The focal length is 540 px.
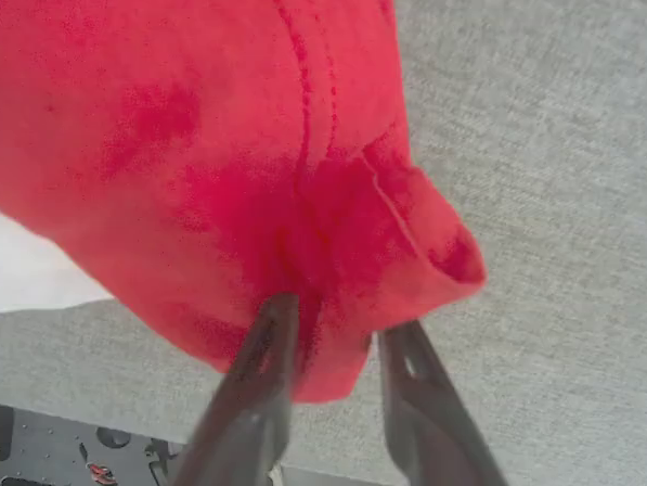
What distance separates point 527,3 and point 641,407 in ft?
0.379

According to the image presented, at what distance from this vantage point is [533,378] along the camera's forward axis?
0.143 meters

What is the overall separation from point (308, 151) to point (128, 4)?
0.124ft

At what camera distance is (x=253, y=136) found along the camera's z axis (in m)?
0.094

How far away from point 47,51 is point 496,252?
10.0cm

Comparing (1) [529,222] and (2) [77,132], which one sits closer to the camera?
(2) [77,132]

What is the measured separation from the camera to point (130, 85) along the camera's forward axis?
0.092m

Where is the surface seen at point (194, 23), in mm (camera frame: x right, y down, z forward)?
(-21, -36, 88)

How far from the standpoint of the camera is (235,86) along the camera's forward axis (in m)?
0.091

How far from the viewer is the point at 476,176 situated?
4.55 inches

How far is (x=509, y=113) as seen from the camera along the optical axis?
0.111 metres

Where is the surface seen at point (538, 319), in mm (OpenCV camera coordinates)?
(53, 19, 133)

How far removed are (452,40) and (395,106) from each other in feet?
0.061

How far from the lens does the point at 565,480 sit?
0.165 m

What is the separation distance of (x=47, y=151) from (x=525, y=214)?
0.324 feet

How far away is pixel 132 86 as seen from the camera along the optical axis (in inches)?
3.63

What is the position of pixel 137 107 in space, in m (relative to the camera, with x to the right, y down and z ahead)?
(-0.032, -0.023, 0.093)

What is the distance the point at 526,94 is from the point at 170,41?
2.73 inches

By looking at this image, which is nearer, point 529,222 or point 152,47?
point 152,47

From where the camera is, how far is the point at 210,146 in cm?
9.4
